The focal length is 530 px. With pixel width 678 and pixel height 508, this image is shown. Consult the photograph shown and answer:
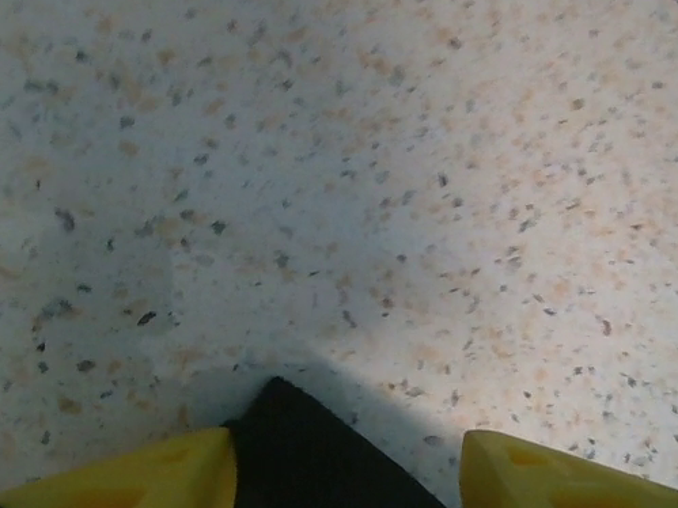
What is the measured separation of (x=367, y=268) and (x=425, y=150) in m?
0.031

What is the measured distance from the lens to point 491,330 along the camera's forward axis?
4.98 inches

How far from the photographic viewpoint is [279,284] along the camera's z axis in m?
0.105

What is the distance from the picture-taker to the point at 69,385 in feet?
0.291

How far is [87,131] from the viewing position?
9.1 centimetres

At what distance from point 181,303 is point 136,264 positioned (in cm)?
1.1

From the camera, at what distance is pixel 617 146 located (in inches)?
5.81

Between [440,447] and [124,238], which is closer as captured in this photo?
[124,238]

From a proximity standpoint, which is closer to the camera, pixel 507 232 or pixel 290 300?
pixel 290 300

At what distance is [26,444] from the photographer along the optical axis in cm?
8.6

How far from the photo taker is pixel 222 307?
0.100 m

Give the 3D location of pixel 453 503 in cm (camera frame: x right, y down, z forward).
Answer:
(2.6, 5.7, 12.0)

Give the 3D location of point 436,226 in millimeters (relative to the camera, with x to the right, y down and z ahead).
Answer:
(22, -6, 121)

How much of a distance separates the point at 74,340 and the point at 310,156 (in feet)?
0.183

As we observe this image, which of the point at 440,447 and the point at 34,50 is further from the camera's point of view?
the point at 440,447

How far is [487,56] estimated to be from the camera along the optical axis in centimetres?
12.9

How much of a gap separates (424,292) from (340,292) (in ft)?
0.068

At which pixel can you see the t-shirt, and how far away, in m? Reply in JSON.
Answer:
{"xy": [313, 495], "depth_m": 0.099}
